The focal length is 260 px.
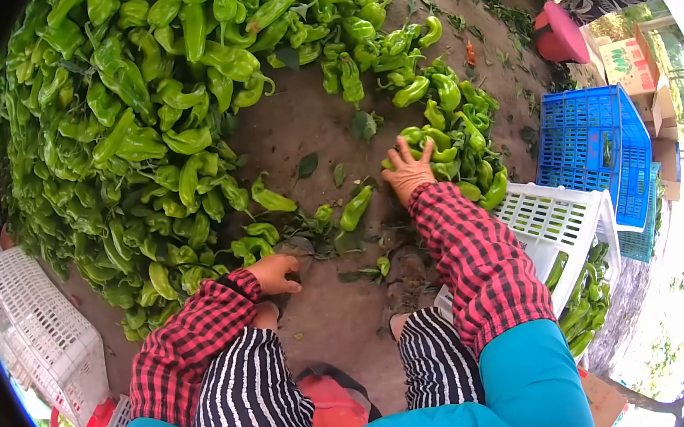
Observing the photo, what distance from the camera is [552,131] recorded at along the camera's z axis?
58.1 centimetres

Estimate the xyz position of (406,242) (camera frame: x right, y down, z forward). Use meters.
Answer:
(0.148, 0.067, 0.570)

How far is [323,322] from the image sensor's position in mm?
587

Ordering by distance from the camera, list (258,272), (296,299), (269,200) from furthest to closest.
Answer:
(296,299), (269,200), (258,272)

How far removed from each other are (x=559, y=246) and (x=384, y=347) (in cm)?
51.3

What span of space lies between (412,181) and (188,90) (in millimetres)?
424

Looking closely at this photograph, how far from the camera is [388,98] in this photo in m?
0.543

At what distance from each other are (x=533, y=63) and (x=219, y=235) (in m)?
1.080

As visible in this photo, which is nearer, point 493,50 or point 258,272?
point 258,272

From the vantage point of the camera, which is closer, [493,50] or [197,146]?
[197,146]

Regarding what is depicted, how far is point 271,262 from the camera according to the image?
403 millimetres

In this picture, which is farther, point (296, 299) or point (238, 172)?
point (296, 299)

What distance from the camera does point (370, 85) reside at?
0.498 m

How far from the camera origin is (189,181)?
1.225 ft

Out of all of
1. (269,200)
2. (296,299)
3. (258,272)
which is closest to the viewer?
(258,272)

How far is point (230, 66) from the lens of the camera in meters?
0.312

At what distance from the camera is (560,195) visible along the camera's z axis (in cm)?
39.1

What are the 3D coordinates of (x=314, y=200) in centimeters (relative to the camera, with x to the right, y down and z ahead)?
(-5.8, -2.9, 54.7)

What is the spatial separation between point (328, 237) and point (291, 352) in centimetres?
33.4

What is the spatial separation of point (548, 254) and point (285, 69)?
64.2 centimetres

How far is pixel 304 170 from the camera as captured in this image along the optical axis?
1.738ft

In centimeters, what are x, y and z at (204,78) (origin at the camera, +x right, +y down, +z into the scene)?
(-24.4, -23.2, 35.1)

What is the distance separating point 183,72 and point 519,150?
884 mm
